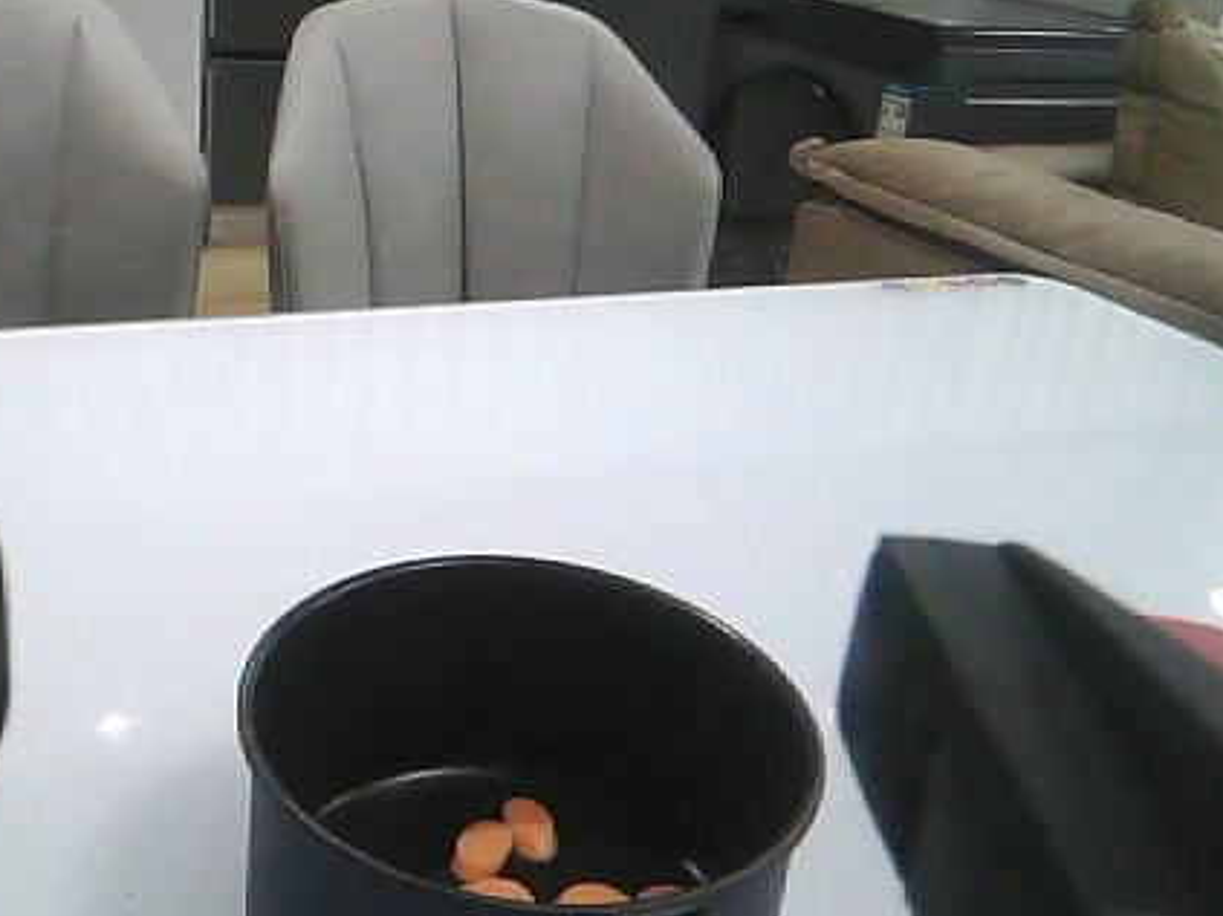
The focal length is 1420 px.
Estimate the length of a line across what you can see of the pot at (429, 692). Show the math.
True size ≈ 15.7 cm
Edge pixels: (252, 804), (816, 804)
Size in pixels = 816 - 252 = 564 px
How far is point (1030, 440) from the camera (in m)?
0.890
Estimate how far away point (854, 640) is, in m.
0.111
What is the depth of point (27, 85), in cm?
130.8
